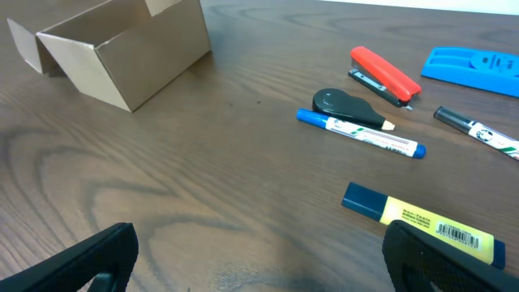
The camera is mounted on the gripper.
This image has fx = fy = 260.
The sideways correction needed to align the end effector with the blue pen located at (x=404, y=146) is 14.7 cm to the right.
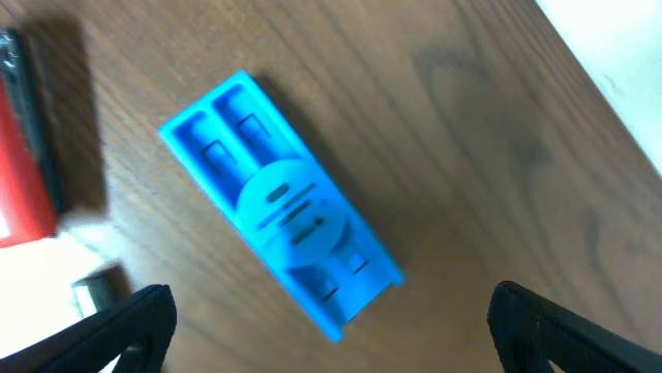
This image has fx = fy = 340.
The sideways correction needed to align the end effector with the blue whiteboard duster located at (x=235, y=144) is 4.5 cm to the left.
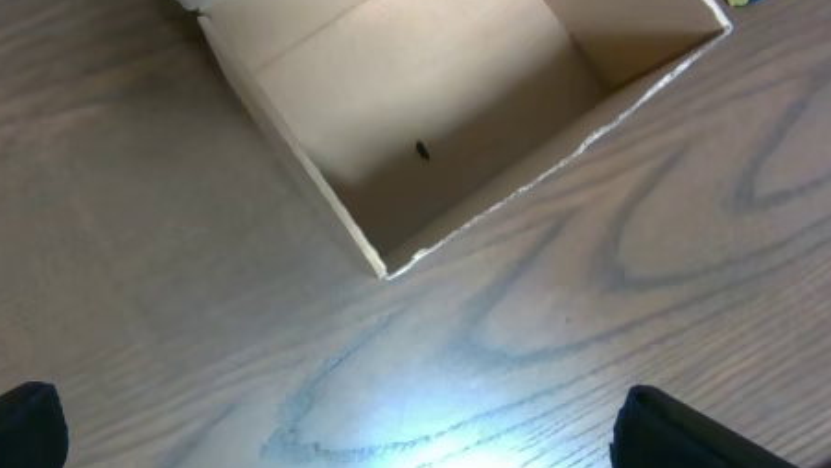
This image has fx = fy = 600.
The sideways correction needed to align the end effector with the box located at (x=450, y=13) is 7.0 cm to the right.
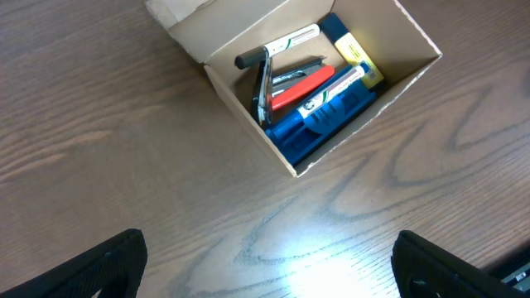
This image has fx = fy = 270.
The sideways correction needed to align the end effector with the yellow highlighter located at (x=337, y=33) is 9.1 cm to the right.
